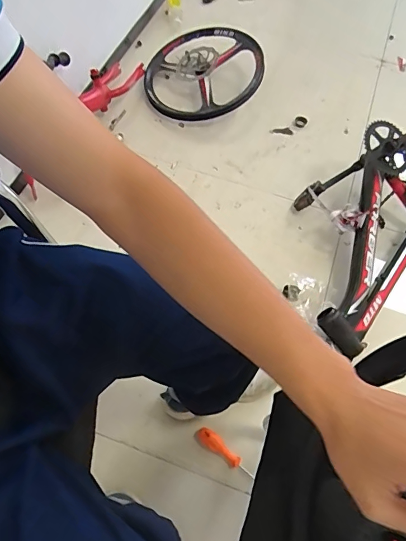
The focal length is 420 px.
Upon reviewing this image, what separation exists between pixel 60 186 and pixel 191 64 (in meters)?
1.335

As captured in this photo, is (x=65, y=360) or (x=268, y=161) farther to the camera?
(x=268, y=161)

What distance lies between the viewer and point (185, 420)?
950 millimetres

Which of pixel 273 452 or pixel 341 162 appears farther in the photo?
pixel 341 162

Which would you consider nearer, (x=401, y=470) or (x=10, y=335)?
(x=401, y=470)

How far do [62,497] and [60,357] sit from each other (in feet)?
0.457

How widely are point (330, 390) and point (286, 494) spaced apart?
0.287 meters

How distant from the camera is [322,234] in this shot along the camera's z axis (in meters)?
1.246

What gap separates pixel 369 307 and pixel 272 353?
0.836 metres

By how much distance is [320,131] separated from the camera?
151.6cm

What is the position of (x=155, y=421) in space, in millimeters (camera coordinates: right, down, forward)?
(-108, 341, 954)

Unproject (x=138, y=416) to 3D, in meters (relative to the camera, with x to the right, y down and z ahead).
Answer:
(-0.148, 0.333, 0.962)

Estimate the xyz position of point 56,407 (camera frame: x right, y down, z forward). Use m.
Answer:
(-0.167, 0.156, 0.479)

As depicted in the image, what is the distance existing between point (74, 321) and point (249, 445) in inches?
24.81

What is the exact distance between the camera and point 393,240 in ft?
4.145

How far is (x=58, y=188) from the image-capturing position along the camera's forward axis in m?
0.330

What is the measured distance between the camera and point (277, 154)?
1437mm

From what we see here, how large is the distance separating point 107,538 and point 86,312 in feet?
0.730

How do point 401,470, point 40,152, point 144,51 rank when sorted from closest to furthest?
point 401,470 < point 40,152 < point 144,51

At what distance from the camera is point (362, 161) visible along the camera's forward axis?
1.220 metres

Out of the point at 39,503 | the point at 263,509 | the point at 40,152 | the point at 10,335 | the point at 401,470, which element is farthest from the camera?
the point at 263,509

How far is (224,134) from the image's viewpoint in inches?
59.02

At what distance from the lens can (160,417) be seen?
95.5 centimetres
